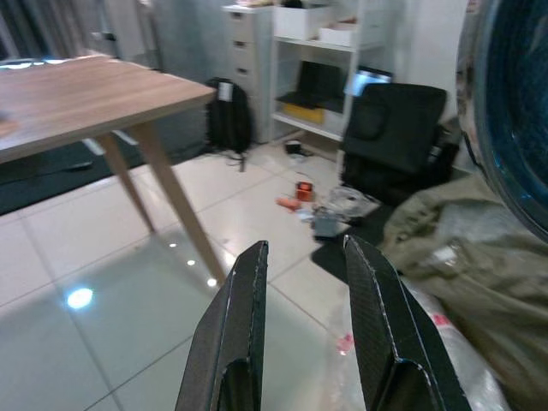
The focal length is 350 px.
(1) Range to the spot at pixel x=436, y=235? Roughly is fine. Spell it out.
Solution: ninety centimetres
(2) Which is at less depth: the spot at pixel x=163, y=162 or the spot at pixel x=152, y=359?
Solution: the spot at pixel x=163, y=162
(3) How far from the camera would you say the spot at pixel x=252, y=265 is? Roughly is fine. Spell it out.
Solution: nine centimetres
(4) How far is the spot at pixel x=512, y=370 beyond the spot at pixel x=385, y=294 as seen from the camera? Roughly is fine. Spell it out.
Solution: sixty-six centimetres
